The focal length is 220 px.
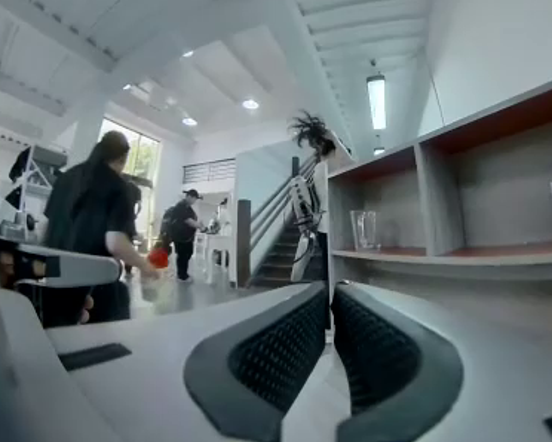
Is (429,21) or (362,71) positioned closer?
(429,21)

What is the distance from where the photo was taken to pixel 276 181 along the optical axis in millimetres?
4560

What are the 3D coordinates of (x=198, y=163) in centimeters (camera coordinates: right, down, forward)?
(-199.5, -136.1, 556.5)

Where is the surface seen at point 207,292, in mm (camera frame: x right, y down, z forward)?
(-935, 973, 3112)

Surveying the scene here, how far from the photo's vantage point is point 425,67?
1.59 metres

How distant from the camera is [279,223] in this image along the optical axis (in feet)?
14.99

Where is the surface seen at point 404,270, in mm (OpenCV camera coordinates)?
(316, 140, 514)

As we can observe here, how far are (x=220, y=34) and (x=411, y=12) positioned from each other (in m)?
1.67

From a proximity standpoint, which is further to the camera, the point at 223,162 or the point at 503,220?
the point at 223,162

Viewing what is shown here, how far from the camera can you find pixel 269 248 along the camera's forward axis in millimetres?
4125

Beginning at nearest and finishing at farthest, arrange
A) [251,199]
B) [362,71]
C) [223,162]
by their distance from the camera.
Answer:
[362,71] → [251,199] → [223,162]

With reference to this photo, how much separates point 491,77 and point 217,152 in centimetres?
538.8

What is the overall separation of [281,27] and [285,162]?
357.8 centimetres

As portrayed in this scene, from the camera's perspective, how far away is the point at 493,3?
349mm

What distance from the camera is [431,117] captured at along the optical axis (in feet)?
5.87

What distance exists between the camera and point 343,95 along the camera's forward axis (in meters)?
2.55

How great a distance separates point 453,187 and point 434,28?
1888mm

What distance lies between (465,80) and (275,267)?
3.52 metres

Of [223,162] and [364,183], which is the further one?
[223,162]

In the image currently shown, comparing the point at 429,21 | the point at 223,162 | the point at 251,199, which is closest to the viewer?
the point at 429,21

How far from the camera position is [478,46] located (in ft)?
1.95

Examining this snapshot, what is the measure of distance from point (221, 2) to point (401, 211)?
1969 mm

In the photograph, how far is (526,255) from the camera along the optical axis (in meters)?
0.19
